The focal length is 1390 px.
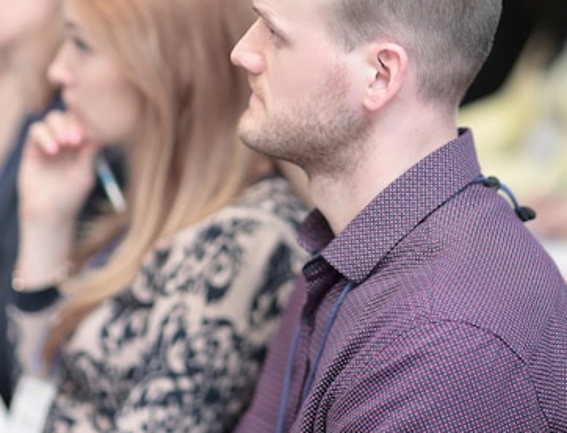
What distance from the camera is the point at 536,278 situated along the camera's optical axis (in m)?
1.26

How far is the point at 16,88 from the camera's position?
2.64 meters

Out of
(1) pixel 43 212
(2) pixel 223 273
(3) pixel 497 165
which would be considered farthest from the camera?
(3) pixel 497 165

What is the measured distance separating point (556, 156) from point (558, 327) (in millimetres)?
2253

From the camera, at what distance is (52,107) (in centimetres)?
221

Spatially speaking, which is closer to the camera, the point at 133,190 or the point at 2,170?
the point at 133,190

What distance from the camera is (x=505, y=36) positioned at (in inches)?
138

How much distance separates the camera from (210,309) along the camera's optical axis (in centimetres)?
162

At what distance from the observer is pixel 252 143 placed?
1351 millimetres

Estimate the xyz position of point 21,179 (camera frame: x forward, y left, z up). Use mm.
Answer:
(2022, 383, 53)

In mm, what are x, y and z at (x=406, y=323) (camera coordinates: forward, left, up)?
(1204, -105, -92)

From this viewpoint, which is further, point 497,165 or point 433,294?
point 497,165

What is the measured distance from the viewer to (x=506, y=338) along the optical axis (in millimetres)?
1188

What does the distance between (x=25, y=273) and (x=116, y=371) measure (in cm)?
32

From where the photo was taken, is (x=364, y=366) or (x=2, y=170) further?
(x=2, y=170)

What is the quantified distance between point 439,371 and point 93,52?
0.86 metres

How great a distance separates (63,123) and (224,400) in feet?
1.78

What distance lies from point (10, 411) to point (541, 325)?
1.00 meters

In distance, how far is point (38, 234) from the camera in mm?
1989

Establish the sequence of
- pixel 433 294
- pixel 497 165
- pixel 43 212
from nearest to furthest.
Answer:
1. pixel 433 294
2. pixel 43 212
3. pixel 497 165

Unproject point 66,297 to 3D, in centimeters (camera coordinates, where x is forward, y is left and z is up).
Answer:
(195, 30, -11)

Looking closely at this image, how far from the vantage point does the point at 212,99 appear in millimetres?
1804

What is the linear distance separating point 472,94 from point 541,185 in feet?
1.32
